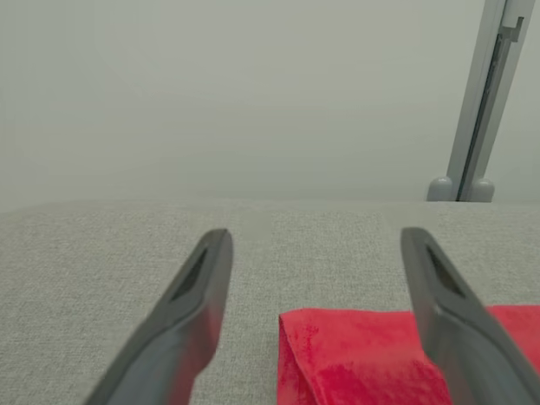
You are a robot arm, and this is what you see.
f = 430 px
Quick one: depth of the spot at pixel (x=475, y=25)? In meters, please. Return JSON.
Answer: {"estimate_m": 0.593}
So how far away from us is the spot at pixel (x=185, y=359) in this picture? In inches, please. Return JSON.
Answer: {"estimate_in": 3.0}
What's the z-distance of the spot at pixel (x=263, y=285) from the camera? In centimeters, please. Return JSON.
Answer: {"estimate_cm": 29.9}
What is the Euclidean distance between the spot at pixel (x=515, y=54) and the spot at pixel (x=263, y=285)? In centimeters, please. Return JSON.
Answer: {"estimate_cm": 56.0}
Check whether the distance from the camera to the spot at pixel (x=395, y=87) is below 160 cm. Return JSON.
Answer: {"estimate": true}
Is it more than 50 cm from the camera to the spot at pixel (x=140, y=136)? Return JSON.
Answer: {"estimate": true}
